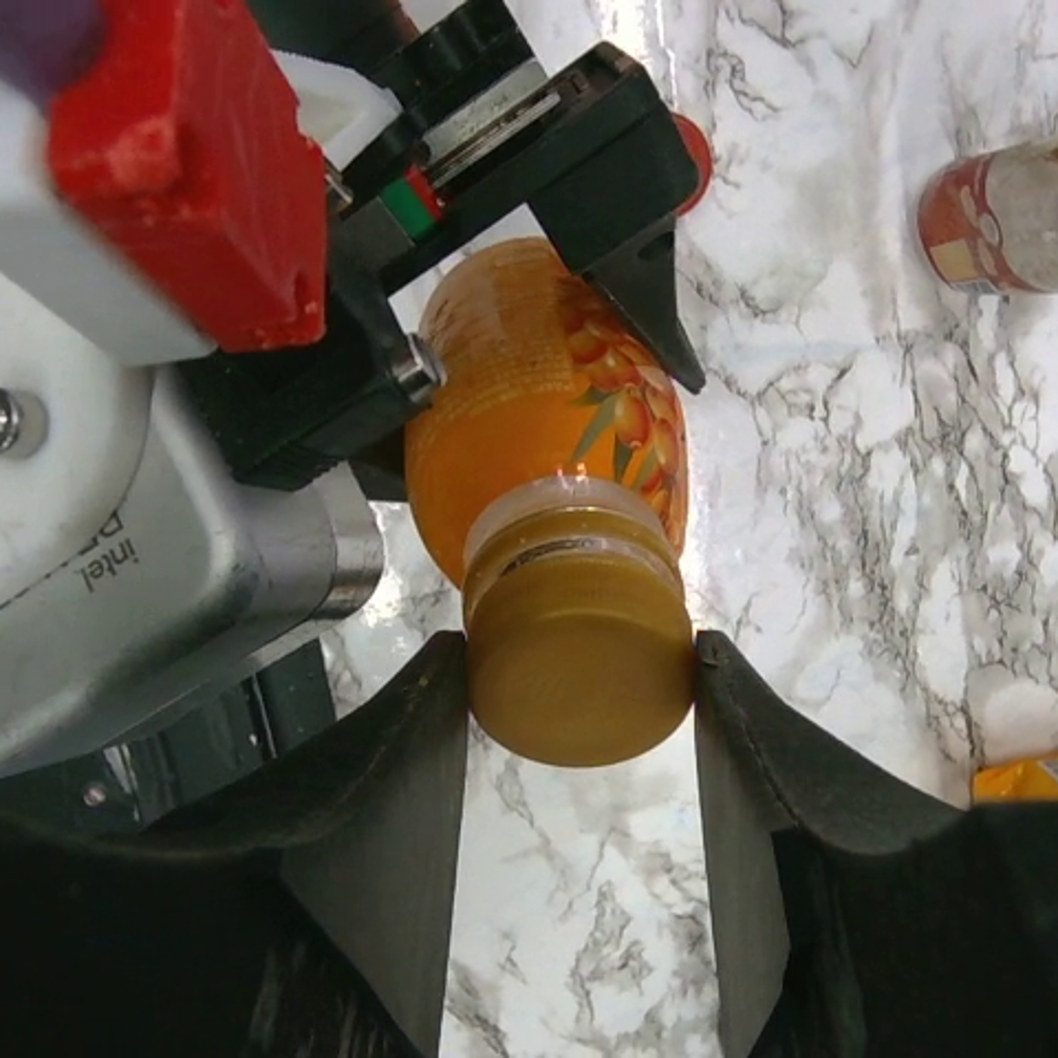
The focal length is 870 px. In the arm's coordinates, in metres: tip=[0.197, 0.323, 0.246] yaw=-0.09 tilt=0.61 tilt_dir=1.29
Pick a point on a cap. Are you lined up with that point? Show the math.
Cap: pixel (578, 638)
Spot straight below the gripper: (585, 647)
Gap right in the image ≈ -0.002 m
Gap up in the image ≈ 0.008 m
Image right, in the arm's axes = (cos(yaw), sin(yaw)) = (cos(-0.09), sin(-0.09)) = (0.996, -0.090)
Image up, in the arm's axes = (-sin(yaw), cos(yaw)) = (0.090, 0.996)
Move = gap right × image right + gap up × image up = -0.002 × (0.996, -0.090) + 0.008 × (0.090, 0.996) = (-0.001, 0.008) m
Goal = tip + move = (0.197, 0.323) + (-0.001, 0.008) = (0.196, 0.331) m
Length of the move = √((-0.001)² + 0.008²) = 0.008 m
Lined up (within 0.02 m)? 0.008 < 0.02, so yes
